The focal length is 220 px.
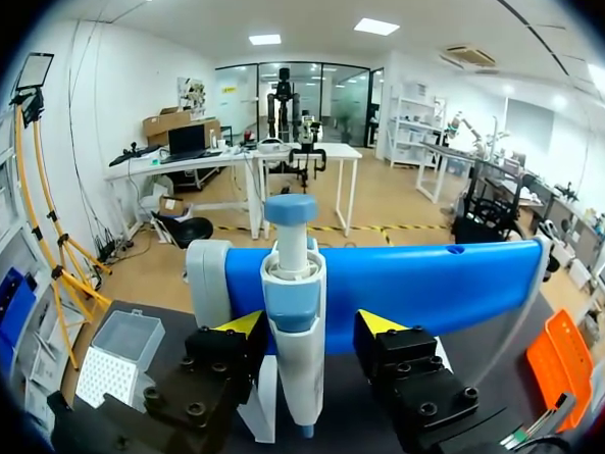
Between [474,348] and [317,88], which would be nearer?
[474,348]

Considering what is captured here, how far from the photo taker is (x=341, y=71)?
4336mm

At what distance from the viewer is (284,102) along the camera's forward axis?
2.499m

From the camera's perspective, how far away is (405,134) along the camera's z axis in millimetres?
3686

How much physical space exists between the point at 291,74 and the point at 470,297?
575.4 centimetres

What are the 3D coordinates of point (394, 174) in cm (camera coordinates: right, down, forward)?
(161.3, -92.8, 351.3)

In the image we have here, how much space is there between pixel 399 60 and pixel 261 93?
333.0 centimetres

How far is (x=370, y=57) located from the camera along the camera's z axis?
3.837 meters

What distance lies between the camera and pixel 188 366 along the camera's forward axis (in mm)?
64

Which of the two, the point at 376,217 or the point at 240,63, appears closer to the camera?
the point at 376,217

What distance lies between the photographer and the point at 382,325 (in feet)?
0.290

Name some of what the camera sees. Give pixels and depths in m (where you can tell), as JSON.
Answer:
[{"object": "blue pipette stand", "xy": [432, 278], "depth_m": 0.107}, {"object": "tip box", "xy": [110, 363]}]

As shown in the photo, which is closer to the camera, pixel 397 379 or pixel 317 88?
pixel 397 379

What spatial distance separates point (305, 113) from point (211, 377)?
165.9cm

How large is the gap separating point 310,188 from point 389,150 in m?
2.278

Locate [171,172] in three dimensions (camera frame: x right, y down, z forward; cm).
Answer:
(-182.8, -76.3, 257.0)

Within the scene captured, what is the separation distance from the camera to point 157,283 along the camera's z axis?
4.518ft

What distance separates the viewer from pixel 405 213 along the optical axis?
2.320m
